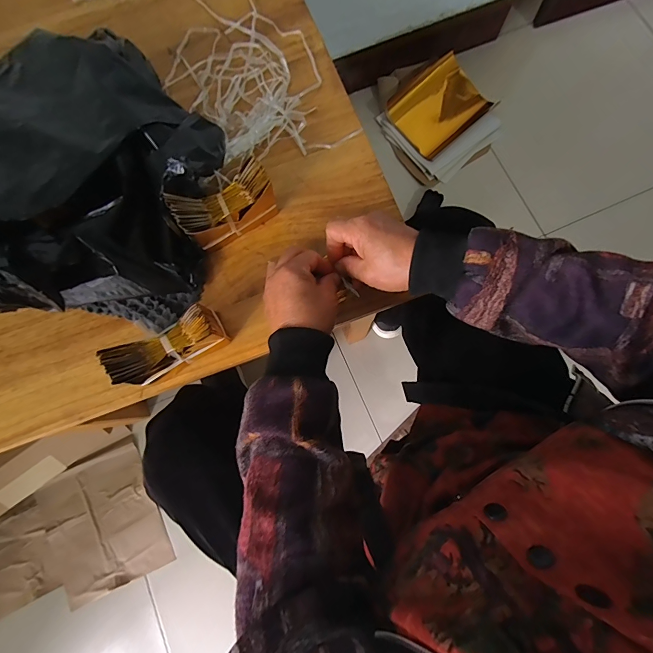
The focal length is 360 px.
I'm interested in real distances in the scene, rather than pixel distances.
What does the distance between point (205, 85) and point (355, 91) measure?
2.333 feet

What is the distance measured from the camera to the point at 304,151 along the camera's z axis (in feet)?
1.447

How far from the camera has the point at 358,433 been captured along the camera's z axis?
816 mm

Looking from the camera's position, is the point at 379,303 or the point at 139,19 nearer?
the point at 379,303

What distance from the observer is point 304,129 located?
446 millimetres

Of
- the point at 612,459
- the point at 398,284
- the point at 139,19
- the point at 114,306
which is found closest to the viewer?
the point at 612,459

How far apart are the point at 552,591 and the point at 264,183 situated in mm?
375

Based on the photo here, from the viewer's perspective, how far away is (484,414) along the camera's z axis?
14.64 inches

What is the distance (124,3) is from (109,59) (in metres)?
0.230

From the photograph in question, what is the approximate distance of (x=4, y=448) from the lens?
393 mm

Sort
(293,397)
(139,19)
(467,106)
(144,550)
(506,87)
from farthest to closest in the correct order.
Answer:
(506,87) → (467,106) → (144,550) → (139,19) → (293,397)

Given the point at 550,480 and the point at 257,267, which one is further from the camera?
the point at 257,267

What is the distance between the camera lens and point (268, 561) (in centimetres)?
23.3

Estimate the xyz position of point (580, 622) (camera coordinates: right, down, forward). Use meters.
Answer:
(0.105, 0.122, 0.147)

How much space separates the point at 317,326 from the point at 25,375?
0.348m

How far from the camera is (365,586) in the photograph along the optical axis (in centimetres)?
24.9

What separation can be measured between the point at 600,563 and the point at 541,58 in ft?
4.555

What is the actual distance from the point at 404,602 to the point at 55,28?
0.760 metres

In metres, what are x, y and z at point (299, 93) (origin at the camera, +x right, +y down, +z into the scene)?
(-0.034, -0.294, 0.450)

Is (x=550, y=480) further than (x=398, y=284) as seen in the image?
No

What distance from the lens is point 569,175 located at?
1111 mm

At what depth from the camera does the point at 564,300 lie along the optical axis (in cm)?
27.7

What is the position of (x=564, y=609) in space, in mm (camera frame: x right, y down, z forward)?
(103, 123, 154)
